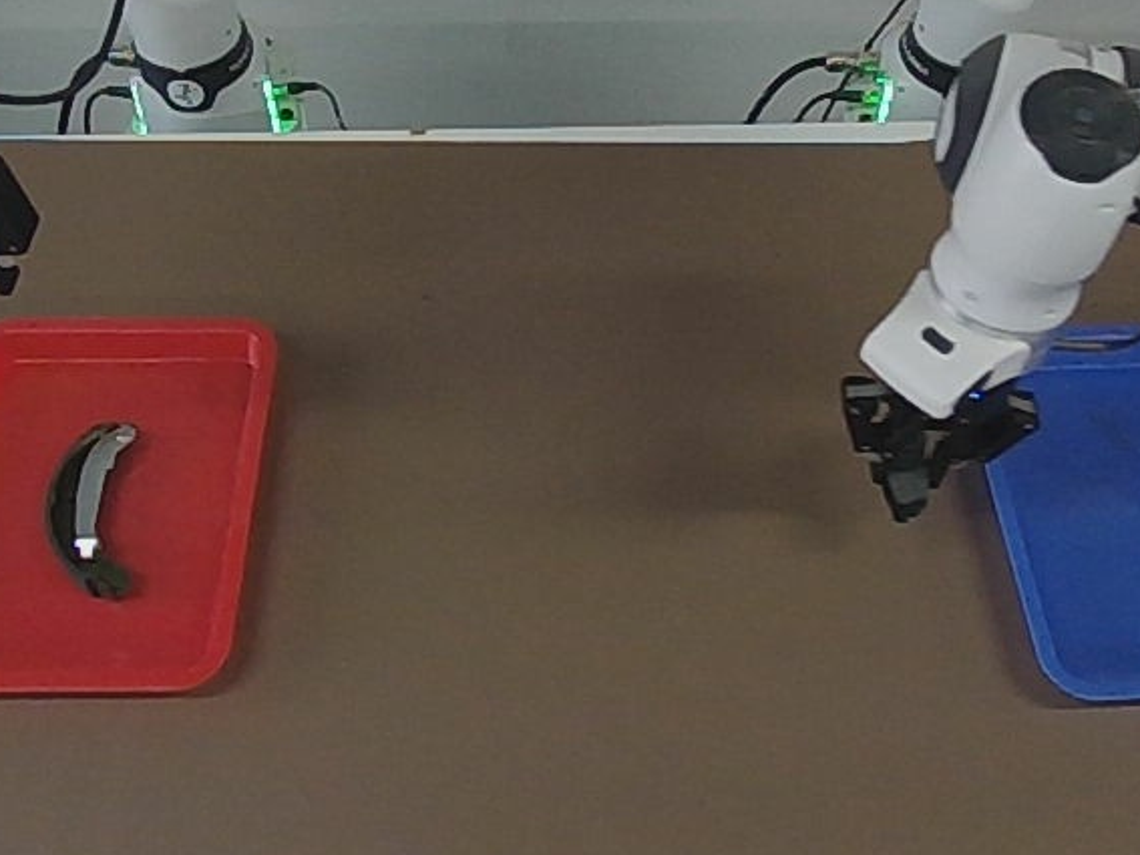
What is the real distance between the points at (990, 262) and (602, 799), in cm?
45.7
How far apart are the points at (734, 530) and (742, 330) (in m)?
0.203
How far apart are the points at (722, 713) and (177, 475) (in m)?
0.477
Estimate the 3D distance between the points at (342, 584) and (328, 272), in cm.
31.8
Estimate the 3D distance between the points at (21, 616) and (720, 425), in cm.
57.3
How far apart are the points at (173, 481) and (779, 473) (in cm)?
49.7
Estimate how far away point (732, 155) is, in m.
1.242
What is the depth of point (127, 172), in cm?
121.2
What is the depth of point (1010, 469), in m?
1.006
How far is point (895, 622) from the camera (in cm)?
95.0
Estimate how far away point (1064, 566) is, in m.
0.974
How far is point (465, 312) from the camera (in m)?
1.117
